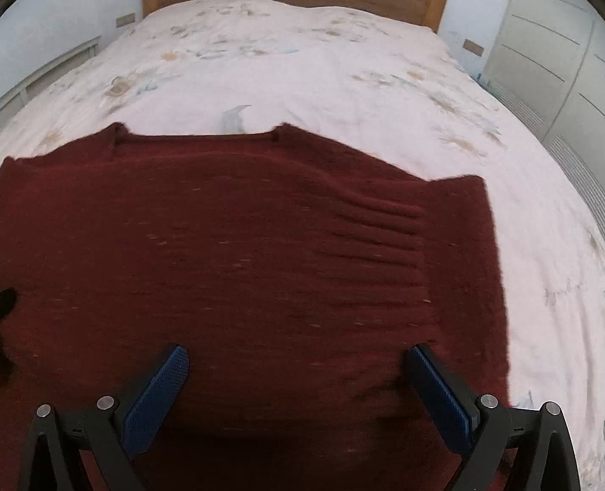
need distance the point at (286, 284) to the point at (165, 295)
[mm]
~62 mm

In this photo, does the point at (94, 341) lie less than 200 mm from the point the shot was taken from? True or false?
True

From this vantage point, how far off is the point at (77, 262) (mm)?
~121 mm

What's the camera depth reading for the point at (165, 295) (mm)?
~118 mm

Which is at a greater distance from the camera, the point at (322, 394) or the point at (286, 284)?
The point at (286, 284)

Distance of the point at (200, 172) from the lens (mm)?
~156 mm

